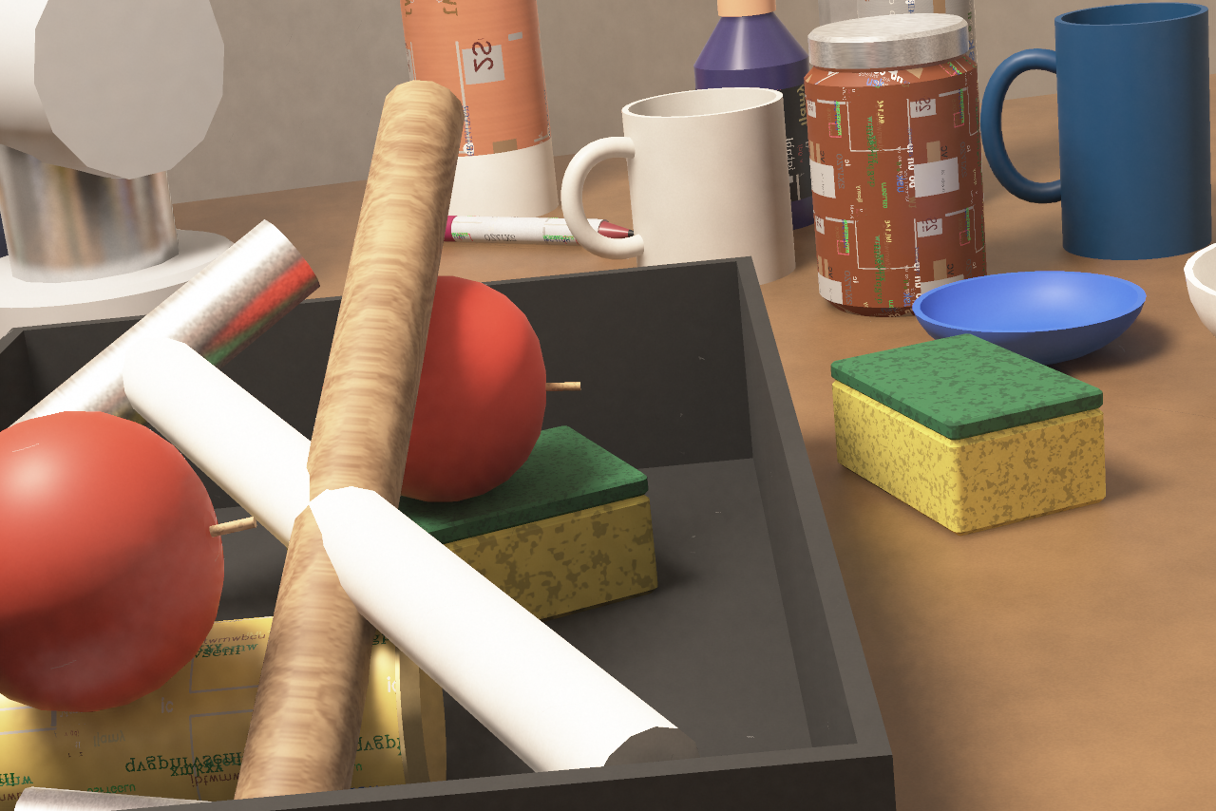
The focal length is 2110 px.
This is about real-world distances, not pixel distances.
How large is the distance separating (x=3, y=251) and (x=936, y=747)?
0.753 m

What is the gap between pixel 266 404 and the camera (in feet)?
2.432

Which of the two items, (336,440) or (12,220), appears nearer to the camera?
(336,440)

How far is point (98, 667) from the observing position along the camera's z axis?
1.475ft

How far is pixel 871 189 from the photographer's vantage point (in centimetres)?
89.5

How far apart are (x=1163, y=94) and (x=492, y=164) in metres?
0.387

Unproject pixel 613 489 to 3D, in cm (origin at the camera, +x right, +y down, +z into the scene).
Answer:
(0.2, 2.5, 62.2)

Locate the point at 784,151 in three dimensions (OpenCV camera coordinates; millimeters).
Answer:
(83, -120, 995)

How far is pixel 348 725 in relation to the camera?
1.545 ft

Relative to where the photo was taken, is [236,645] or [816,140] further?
[816,140]

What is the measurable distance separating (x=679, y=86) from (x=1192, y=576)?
3615mm

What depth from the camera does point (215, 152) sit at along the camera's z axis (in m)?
4.287

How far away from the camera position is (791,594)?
560 millimetres

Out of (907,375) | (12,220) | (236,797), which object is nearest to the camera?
(236,797)

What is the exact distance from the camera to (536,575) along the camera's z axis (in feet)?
2.027

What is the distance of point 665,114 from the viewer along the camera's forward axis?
1033mm

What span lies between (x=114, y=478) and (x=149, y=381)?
0.155m
